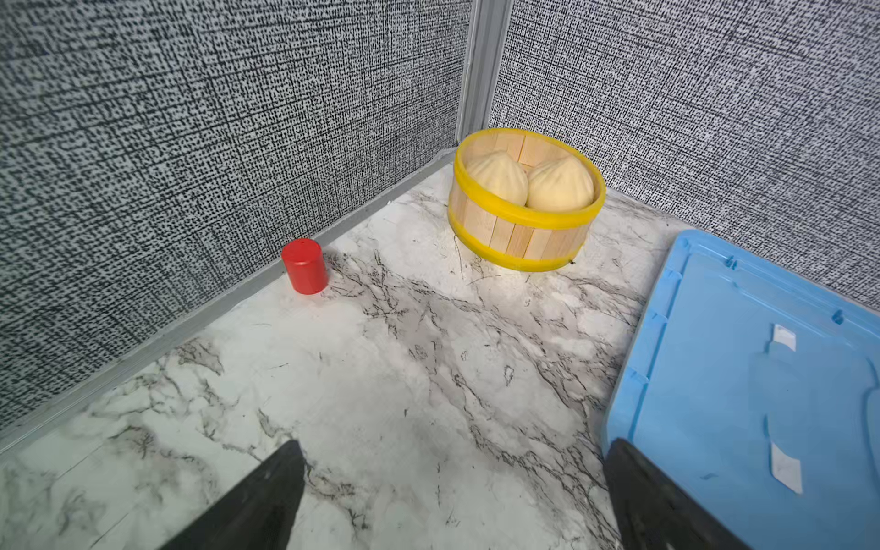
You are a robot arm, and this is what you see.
Which has the shorter real-world length, the red cup or the yellow steamer basket at (524, 239)?
(A) the yellow steamer basket
(B) the red cup
=> (B)
Would a person carrying the red cup over to the blue lid have to move it toward the right or the left side of the photo?
(A) left
(B) right
=> (B)
Should the blue lid go down or up in the frame in order to reach the yellow steamer basket at (524, 239)?
(A) down
(B) up
=> (B)
Given the location of the yellow steamer basket at (524, 239), what camera-frame translation (left/right, up/down, forward/back) would bring the red cup at (300, 255) to it?
(A) left: 18.9 cm, up: 1.8 cm, forward: 4.7 cm
(B) right: 18.9 cm, up: 1.8 cm, forward: 4.7 cm
=> (B)
